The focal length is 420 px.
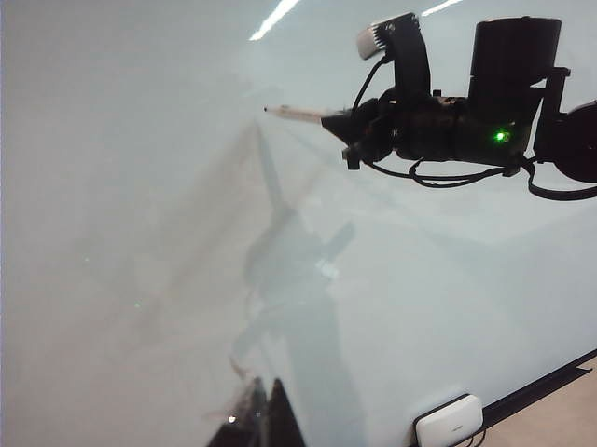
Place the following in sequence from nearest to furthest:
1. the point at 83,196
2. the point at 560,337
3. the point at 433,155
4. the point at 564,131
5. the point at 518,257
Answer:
1. the point at 564,131
2. the point at 433,155
3. the point at 83,196
4. the point at 518,257
5. the point at 560,337

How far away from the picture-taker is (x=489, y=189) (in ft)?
2.33

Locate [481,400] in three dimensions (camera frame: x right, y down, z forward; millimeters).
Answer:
(316, 319, 767)

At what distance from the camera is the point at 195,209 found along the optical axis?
54.0cm

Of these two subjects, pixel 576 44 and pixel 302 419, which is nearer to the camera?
pixel 302 419

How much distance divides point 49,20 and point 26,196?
19.3cm

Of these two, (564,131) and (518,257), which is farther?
(518,257)

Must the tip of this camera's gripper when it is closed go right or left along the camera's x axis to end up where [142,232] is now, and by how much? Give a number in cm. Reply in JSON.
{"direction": "left", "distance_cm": 19.2}

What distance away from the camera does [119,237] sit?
0.51 metres

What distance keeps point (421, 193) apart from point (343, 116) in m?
0.28

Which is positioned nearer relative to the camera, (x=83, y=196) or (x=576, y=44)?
(x=83, y=196)

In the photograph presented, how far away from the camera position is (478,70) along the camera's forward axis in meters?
0.34

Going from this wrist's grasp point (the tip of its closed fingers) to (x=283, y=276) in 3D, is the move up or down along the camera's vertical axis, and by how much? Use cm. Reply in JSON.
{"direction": "down", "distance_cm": 3.5}

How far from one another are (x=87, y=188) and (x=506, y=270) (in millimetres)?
670

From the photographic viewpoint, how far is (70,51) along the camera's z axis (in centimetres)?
46.8

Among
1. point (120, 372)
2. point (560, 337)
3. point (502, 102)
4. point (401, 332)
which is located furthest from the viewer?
point (560, 337)

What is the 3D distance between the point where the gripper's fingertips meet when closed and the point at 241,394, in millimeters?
547

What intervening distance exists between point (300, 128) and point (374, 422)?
48.0 cm

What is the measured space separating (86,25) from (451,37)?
48.8cm

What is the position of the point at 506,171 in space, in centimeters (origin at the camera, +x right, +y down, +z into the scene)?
(17.0, -4.5, 36.2)

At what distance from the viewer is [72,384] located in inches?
20.25

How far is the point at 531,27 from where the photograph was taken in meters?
0.31

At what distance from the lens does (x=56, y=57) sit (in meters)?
0.46

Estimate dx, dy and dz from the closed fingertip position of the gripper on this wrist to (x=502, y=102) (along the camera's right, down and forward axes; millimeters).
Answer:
(163, -134, 240)

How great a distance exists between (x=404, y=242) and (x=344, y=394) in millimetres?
254

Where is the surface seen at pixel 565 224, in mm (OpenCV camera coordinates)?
(479, 1, 787)

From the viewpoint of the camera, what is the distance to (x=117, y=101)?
49.1cm
